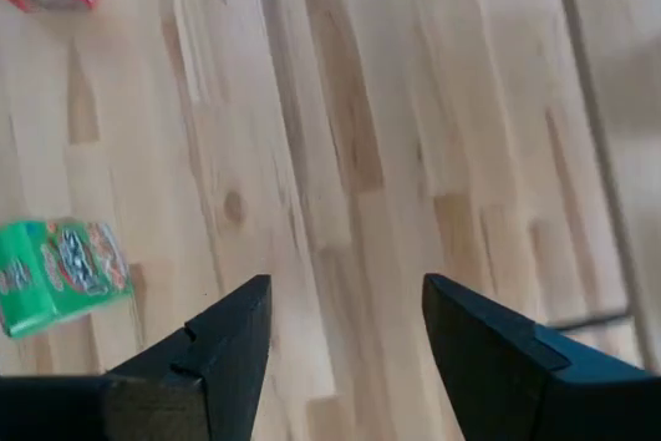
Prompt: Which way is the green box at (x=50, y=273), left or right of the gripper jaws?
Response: left

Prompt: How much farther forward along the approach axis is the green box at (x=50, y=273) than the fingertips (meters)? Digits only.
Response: 0.160

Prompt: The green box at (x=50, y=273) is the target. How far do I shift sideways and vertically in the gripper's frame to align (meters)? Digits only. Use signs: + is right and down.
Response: -0.200, 0.081

